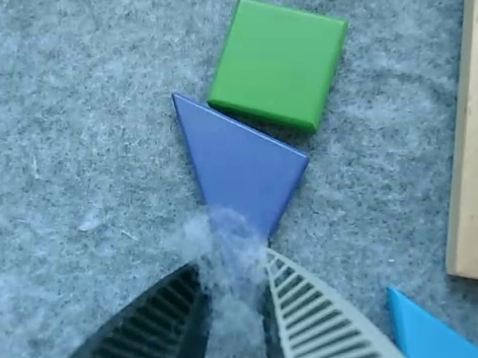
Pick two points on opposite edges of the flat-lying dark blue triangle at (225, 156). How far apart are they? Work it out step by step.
True size ≈ 2.5 cm
Edges: (204, 200), (242, 124)
Size in pixels = √((242 - 204)² + (200 - 124)²) = 85 px
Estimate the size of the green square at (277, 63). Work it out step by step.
True size ≈ 3.4 cm
Edges: (262, 119), (292, 9)
Size in pixels = √((292 - 262)² + (119 - 9)²) = 114 px
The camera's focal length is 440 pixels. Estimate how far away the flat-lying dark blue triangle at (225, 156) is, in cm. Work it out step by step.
Distance = focal length × true size / size in pixels = 440 × 2.5 / 85 = 12.9 cm
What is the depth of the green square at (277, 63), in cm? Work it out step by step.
Distance = focal length × true size / size in pixels = 440 × 3.4 / 114 = 13.1 cm
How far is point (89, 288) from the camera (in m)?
0.138
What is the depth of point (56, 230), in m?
0.142
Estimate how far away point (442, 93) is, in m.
0.136
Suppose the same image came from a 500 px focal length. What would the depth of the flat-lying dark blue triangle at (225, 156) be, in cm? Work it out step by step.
Distance = focal length × true size / size in pixels = 500 × 2.5 / 85 = 14.7 cm
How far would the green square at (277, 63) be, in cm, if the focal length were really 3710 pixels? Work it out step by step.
Distance = focal length × true size / size in pixels = 3710 × 3.4 / 114 = 110.6 cm
